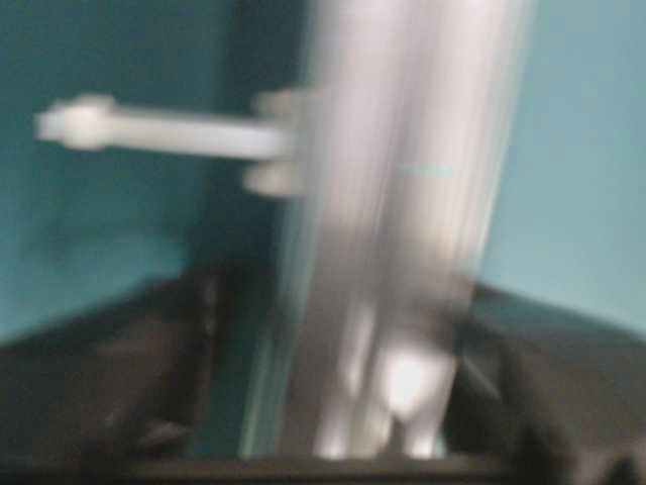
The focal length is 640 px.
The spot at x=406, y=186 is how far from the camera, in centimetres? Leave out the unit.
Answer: 11.9
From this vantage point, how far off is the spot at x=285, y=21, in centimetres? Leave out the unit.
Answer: 15.3
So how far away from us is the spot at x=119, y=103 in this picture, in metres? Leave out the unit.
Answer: 0.154
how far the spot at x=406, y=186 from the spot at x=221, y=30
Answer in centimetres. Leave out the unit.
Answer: 6.5
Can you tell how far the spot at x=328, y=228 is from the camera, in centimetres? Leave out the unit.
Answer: 11.9
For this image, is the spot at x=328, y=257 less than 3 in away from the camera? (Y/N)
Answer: N
